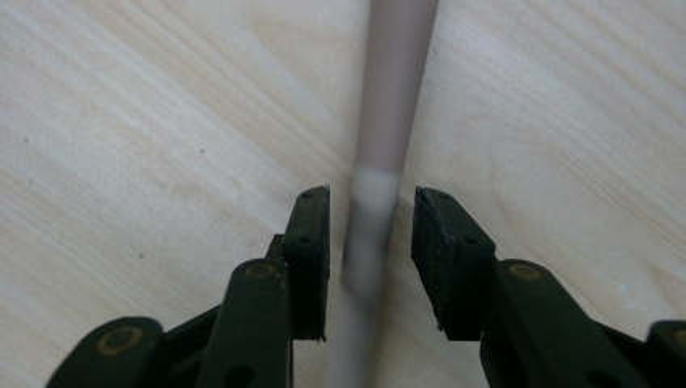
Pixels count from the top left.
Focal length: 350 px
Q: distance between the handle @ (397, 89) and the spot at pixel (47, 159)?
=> Looks like 11.9 centimetres.
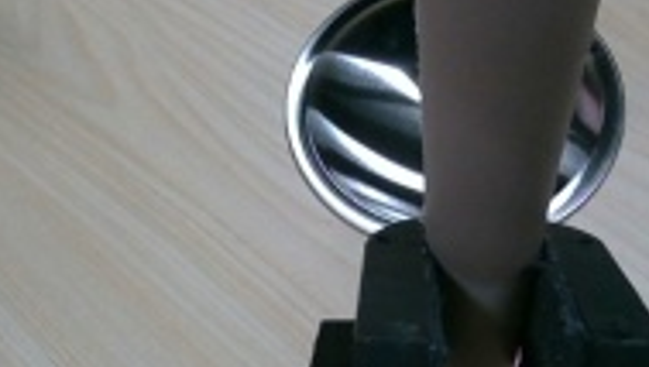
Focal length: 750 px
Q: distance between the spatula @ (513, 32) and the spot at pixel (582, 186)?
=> Looks like 25.3 centimetres.
